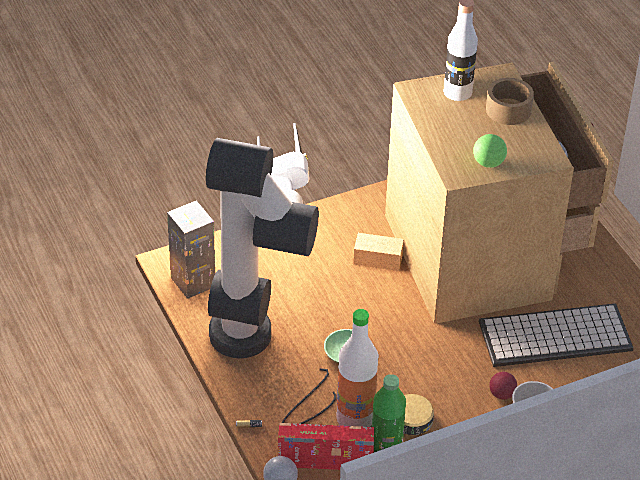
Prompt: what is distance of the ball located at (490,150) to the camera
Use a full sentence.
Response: Along the camera's viewing axis, the ball located at (490,150) is 3.51 m out.

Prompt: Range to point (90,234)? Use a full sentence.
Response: Point (90,234) sits 5.25 m from the camera.

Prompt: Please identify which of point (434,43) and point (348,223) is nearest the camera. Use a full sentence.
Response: Checking point (434,43) against point (348,223), the one with less depth is point (348,223).

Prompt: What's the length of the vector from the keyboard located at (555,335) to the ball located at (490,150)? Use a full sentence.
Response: The real-world distance between the keyboard located at (555,335) and the ball located at (490,150) is approximately 0.46 m.

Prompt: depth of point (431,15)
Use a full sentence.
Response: Point (431,15) sits 6.04 m from the camera.

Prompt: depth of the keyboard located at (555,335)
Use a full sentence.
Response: The keyboard located at (555,335) lies at roughly 3.74 m from the camera.

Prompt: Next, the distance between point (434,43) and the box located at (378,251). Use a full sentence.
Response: The distance of point (434,43) from the box located at (378,251) is about 2.20 m.

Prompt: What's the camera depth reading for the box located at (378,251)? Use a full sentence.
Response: Measured from the camera, the box located at (378,251) is 3.86 m away.

